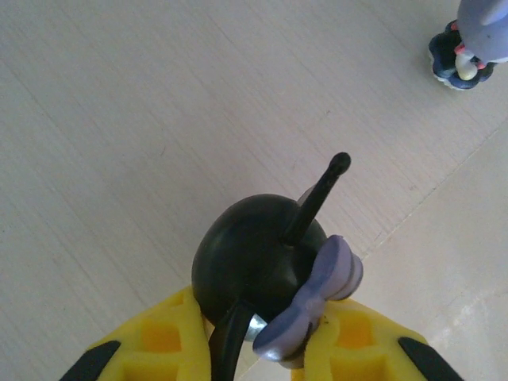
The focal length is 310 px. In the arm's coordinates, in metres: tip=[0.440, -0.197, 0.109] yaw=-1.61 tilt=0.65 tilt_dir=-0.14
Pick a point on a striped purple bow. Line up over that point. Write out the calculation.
Striped purple bow: pixel (337, 269)
Going straight down, the gripper lands at: (259, 306)
Gap right in the image ≈ 0.016 m
Gap up in the image ≈ 0.013 m
Image right, in the arm's axes = (cos(yaw), sin(yaw)) = (cos(-1.61), sin(-1.61)) = (-0.039, -0.999)
Image up, in the arm's axes = (-sin(yaw), cos(yaw)) = (0.999, -0.039)
Move = gap right × image right + gap up × image up = 0.016 × (-0.039, -0.999) + 0.013 × (0.999, -0.039) = (0.012, -0.016) m
New position = tip + move = (0.440, -0.197) + (0.012, -0.016) = (0.452, -0.213) m
Length of the move = √(0.012² + (-0.016)²) = 0.02000 m
Lined up before the move (within 0.02 m)? 0.02000 ≥ 0.02, so no
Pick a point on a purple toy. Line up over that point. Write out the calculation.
Purple toy: pixel (471, 45)
Going straight down, the gripper lands at: (259, 306)
Gap right in the image ≈ 0.075 m
Gap up in the image ≈ 0.086 m
Image right, in the arm's axes = (cos(yaw), sin(yaw)) = (cos(-1.61), sin(-1.61)) = (-0.039, -0.999)
Image up, in the arm's axes = (-sin(yaw), cos(yaw)) = (0.999, -0.039)
Move = gap right × image right + gap up × image up = 0.075 × (-0.039, -0.999) + 0.086 × (0.999, -0.039) = (0.083, -0.078) m
New position = tip + move = (0.440, -0.197) + (0.083, -0.078) = (0.523, -0.275) m
Length of the move = √(0.083² + (-0.078)²) = 0.114 m
Lined up before the move (within 0.02 m)? 0.114 ≥ 0.02, so no
